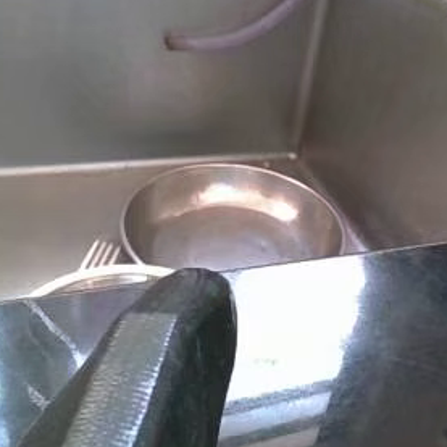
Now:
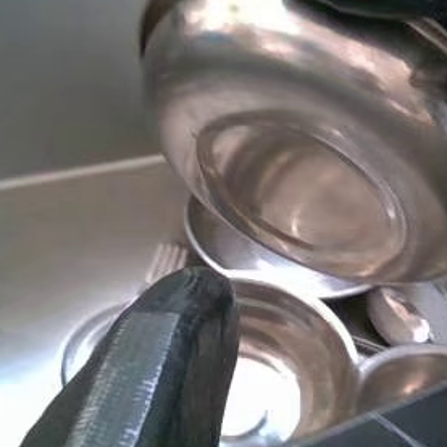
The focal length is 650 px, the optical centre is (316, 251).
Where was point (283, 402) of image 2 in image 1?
hidden
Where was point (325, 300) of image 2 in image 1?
hidden
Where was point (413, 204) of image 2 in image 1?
moved
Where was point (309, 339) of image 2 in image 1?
hidden
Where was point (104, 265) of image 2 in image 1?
[39, 254]
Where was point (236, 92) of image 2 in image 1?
moved
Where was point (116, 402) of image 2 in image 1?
on the gripper
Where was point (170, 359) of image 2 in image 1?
on the gripper
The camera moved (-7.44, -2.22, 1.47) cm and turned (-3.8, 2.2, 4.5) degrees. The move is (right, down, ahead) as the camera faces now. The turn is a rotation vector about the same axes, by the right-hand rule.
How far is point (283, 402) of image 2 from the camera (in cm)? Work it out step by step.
Match in image 1: hidden, so can't triangulate
Depth by eye ≈ 41.3 cm
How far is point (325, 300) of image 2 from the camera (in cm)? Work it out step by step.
Match in image 1: hidden, so can't triangulate
Depth by eye ≈ 46.0 cm
